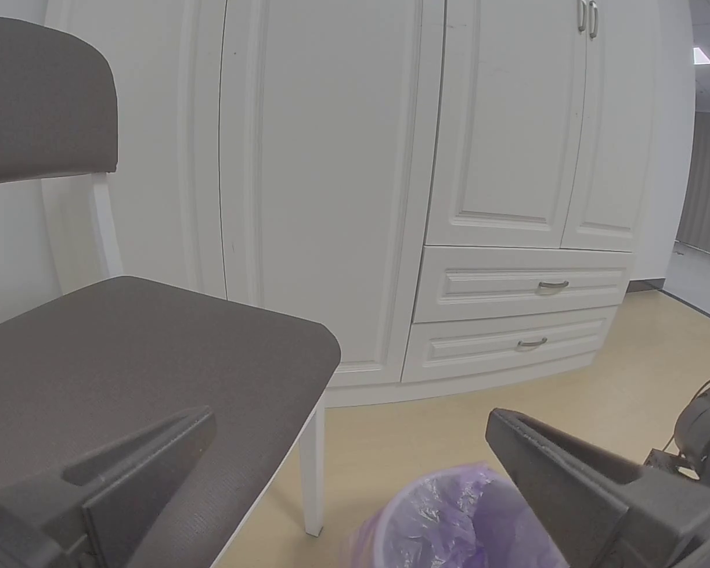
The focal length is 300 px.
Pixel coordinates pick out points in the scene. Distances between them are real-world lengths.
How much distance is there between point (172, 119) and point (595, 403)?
1314 millimetres

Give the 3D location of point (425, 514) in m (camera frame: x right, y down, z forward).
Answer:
(0.087, 0.284, 0.314)

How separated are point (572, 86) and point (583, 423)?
0.889 metres

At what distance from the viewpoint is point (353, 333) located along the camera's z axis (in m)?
0.668

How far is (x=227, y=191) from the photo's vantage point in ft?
1.635

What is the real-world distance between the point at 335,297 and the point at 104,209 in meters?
0.447

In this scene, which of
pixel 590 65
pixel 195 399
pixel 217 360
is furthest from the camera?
pixel 590 65

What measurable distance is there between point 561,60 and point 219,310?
0.841 meters

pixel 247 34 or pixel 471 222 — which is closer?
pixel 247 34

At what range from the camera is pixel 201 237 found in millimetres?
522

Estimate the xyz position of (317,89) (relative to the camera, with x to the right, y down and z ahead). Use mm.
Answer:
(-64, -335, 456)

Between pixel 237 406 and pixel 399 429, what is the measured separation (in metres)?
0.616

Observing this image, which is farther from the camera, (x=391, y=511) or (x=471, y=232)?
(x=471, y=232)

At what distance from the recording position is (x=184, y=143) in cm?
44.9

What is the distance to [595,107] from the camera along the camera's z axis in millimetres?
553

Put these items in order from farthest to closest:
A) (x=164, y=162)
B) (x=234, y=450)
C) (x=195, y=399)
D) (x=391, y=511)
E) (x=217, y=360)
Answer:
(x=164, y=162), (x=391, y=511), (x=217, y=360), (x=195, y=399), (x=234, y=450)

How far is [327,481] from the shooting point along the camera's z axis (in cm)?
56.6

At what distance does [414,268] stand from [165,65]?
616mm

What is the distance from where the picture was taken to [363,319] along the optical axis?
65.8 centimetres

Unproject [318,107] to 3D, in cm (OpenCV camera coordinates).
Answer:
(-6.3, -30.5, 46.9)

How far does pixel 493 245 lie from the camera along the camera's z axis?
64.1cm

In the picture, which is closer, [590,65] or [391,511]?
[391,511]

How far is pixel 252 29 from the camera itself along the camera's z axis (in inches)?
15.40
